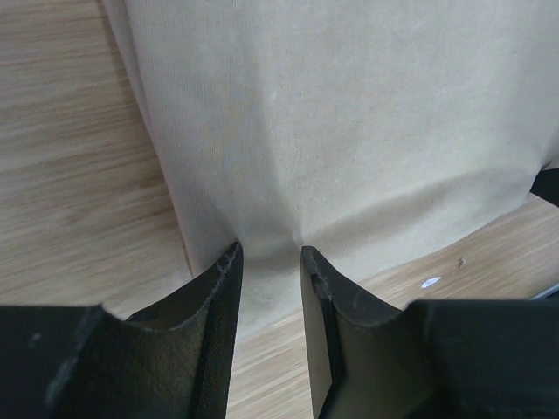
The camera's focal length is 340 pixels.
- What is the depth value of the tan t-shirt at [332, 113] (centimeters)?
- The camera is 14.1 cm from the tan t-shirt at [332, 113].
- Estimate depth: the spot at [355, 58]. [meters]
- It's 0.134 m away.
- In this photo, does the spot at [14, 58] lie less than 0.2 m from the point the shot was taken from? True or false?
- true
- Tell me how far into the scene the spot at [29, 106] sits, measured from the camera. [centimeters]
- Maybe 9.9 cm.
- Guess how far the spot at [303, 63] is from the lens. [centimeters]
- Its depth is about 12.7 cm.
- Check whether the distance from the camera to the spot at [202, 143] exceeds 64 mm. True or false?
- true
